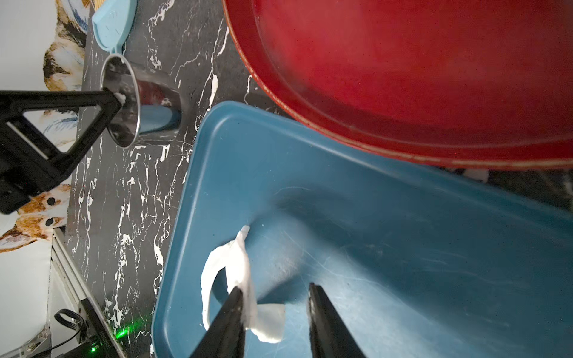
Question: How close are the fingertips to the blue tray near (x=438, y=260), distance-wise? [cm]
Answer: 8.4 cm.

